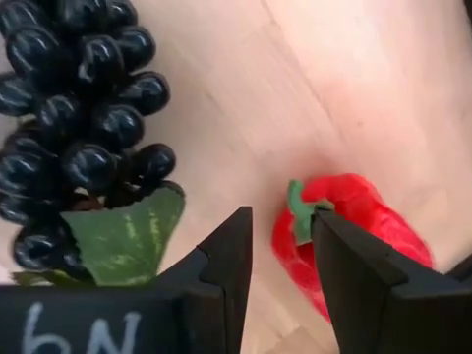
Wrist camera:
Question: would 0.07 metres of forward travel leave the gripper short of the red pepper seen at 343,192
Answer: Nope.

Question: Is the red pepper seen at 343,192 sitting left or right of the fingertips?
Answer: Right.

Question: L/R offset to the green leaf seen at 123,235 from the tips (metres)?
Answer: Left: 0.055 metres.

